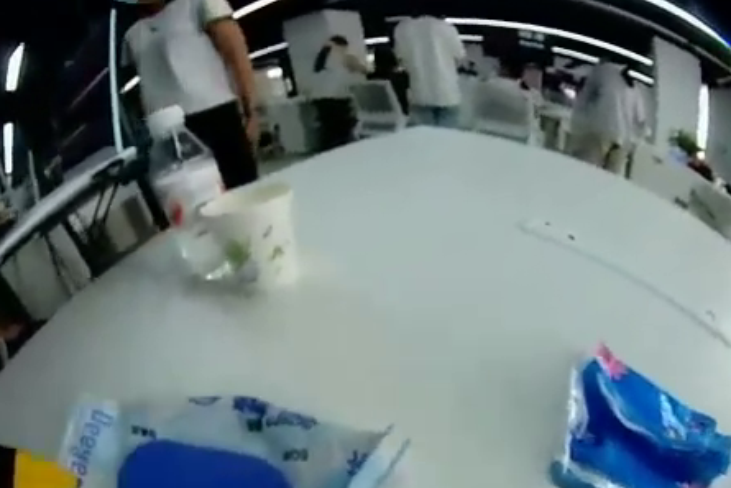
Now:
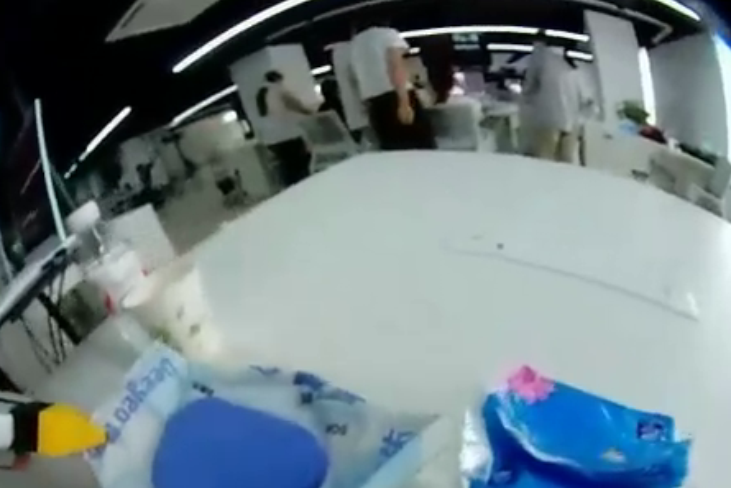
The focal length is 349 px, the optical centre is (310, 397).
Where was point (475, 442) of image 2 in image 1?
[578, 400]
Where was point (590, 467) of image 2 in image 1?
[662, 441]
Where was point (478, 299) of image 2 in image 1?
[555, 279]
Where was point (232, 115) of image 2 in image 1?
[277, 72]
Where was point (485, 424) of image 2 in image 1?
[583, 387]
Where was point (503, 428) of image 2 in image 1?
[600, 392]
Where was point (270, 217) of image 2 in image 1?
[333, 167]
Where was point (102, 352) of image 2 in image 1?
[147, 272]
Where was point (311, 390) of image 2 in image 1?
moved
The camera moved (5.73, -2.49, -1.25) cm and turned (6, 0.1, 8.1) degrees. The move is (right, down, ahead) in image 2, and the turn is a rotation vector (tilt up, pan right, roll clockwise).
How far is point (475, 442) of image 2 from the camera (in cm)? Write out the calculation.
In image 1: (578, 400)
Lens distortion: too large to triangulate
Estimated depth ≈ 15.4 cm
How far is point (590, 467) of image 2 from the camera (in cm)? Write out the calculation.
In image 1: (662, 441)
Lens distortion: too large to triangulate
Estimated depth ≈ 12.6 cm
